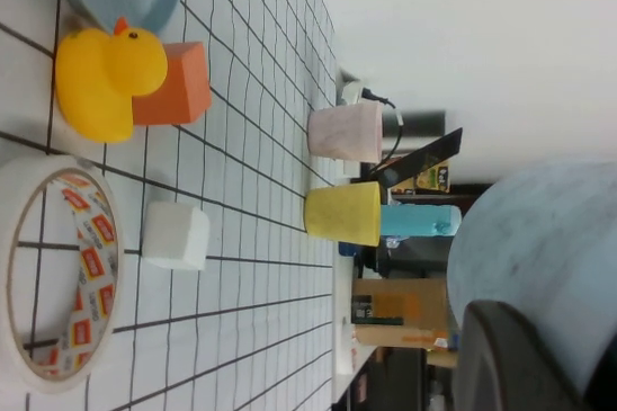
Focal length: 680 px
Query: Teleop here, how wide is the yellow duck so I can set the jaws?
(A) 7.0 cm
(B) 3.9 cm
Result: B
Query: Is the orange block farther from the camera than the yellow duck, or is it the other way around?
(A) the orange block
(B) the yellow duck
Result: A
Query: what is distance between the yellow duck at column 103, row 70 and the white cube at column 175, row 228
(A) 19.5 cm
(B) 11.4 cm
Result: B
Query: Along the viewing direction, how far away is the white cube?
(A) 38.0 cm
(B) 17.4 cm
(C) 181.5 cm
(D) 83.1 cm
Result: A
